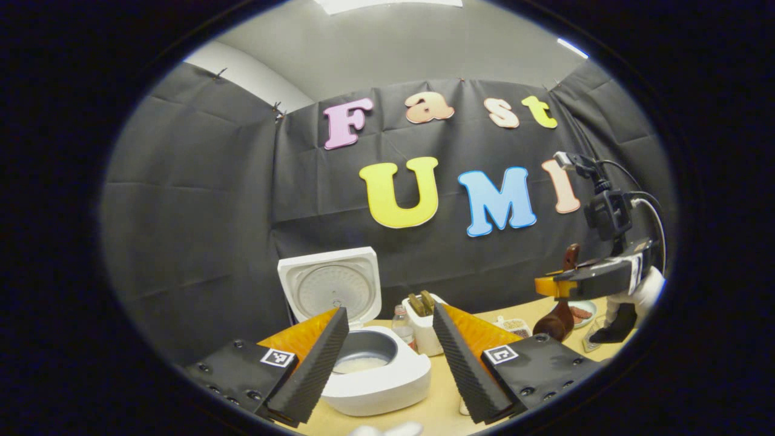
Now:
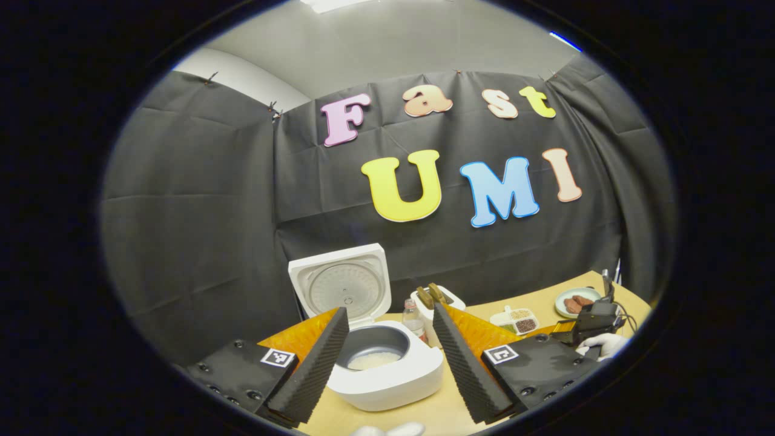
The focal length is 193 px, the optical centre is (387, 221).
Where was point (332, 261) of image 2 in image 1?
[322, 262]
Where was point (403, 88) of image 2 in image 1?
[406, 94]
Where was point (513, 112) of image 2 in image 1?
[515, 122]
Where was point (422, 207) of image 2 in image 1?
[419, 214]
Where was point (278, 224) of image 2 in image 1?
[273, 224]
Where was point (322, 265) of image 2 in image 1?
[312, 265]
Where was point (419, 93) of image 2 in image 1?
[421, 100]
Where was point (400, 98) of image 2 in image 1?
[402, 104]
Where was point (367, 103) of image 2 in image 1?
[370, 107]
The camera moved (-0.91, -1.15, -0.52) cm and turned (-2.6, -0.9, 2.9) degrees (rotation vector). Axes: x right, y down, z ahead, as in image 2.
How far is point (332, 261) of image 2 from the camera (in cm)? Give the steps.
Same point in image 1: (322, 262)
Lens distortion: too large to triangulate
Depth by eye ≈ 45.6 cm
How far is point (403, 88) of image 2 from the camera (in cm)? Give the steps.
Same point in image 1: (406, 94)
Lens distortion: too large to triangulate
Depth by eye ≈ 85.8 cm
